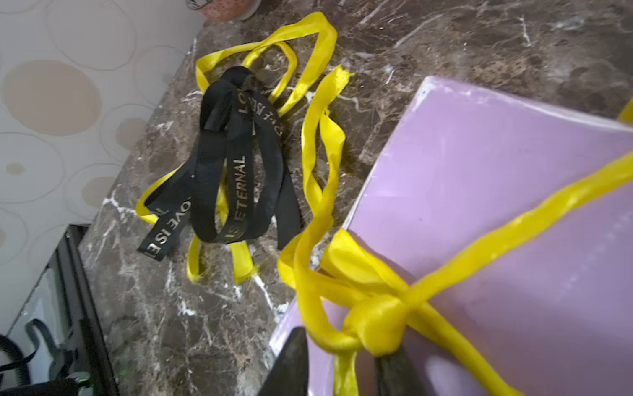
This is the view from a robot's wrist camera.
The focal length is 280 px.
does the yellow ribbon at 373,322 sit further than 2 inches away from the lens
yes
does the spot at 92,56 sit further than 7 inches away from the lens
yes
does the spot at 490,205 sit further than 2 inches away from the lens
yes
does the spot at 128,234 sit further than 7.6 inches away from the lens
yes
